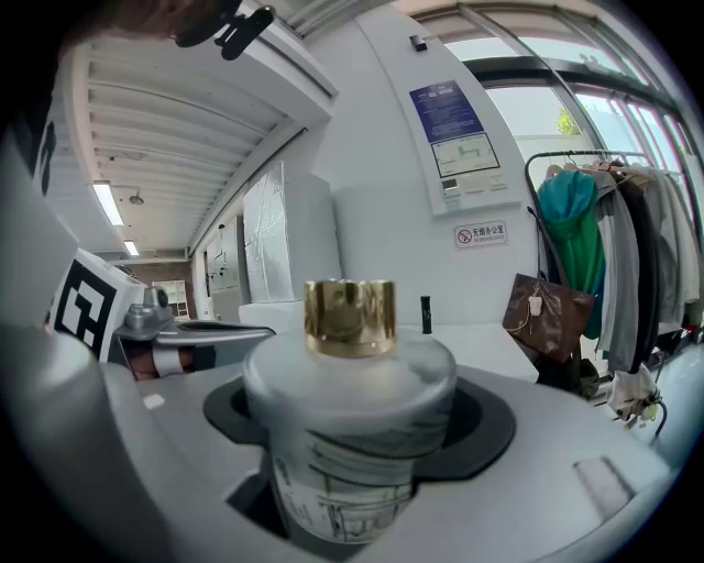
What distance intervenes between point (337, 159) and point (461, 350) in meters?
1.27

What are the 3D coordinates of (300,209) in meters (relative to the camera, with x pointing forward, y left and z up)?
(0.728, 0.253, 0.326)

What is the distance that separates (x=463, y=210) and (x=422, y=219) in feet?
0.65

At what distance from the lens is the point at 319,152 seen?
3.457 ft

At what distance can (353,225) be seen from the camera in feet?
3.14

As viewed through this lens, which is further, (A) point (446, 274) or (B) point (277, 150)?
(B) point (277, 150)

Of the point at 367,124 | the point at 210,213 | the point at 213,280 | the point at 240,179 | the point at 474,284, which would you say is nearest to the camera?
the point at 474,284

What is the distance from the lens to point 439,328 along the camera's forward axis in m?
0.72

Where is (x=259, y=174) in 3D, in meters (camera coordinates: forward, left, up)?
(1.490, 1.042, 1.141)

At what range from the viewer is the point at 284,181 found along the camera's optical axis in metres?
0.65

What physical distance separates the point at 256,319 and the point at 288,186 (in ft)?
2.08

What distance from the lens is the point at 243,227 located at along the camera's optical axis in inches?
35.10

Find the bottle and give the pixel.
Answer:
(349,441)

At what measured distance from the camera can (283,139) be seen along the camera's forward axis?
46.52 inches

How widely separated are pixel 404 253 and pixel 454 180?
42.9 cm

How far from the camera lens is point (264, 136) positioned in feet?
4.12

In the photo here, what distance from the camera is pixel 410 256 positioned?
81.2 centimetres

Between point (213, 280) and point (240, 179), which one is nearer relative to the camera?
point (213, 280)
